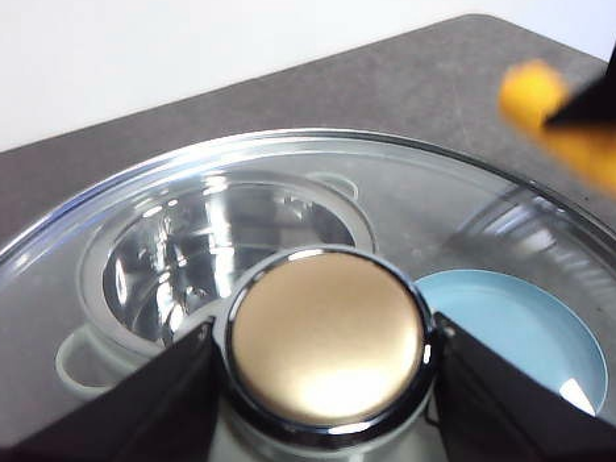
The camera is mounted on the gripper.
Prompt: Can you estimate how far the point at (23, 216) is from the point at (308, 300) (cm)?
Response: 70.2 cm

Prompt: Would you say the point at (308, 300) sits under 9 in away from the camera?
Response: yes

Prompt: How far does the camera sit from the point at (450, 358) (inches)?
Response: 4.3 in

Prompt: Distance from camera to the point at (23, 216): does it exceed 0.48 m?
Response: yes

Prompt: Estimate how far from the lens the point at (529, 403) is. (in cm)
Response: 9.0 cm

